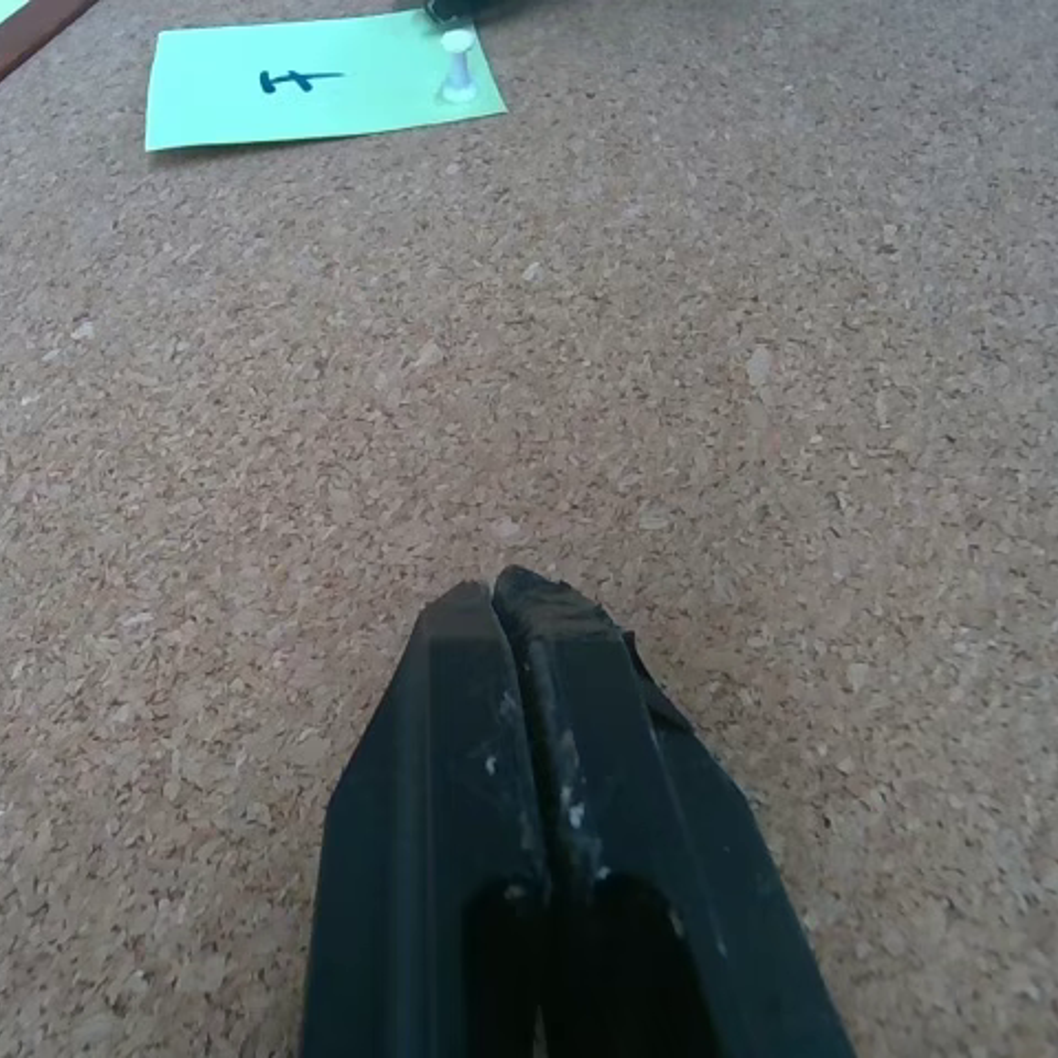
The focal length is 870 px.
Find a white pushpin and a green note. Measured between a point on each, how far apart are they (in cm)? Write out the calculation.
White pushpin: pixel (459, 89), depth: about 18.5 cm
Green note: pixel (267, 82), depth: about 19.5 cm
Difference across the image: about 4.4 cm
Depth difference = 19.5 - 18.5 = 1.0 cm
Total distance = sqrt(difference across the image^2 + depth difference^2) = sqrt(4.4^2 + 1.0^2) = 4.5 cm
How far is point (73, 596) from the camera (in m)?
0.117
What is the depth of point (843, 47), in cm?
17.9
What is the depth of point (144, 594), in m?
0.116
